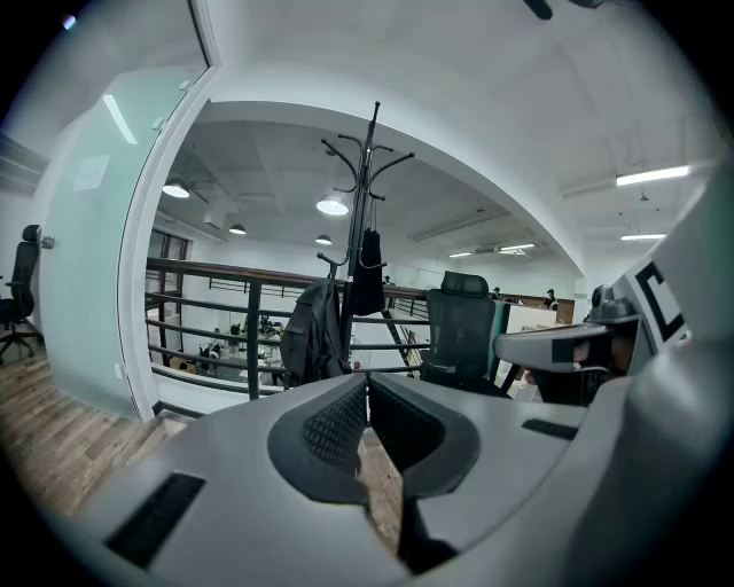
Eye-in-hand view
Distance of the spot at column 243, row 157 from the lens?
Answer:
roughly 246.4 cm
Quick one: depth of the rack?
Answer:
roughly 63.3 cm
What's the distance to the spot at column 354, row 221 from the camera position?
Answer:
roughly 63.6 cm
